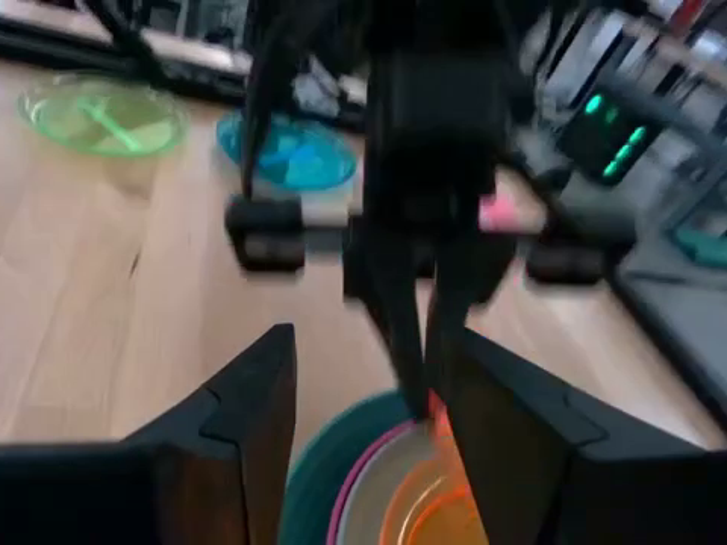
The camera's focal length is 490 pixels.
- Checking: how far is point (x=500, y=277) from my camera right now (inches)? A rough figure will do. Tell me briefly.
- About 9 in from the camera.
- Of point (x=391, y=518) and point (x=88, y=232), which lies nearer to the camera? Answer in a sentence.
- Point (x=391, y=518) is nearer the lens.
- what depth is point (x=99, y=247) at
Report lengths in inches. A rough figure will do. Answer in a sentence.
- That's 14 in.
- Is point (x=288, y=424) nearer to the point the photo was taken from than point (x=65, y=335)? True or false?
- True.
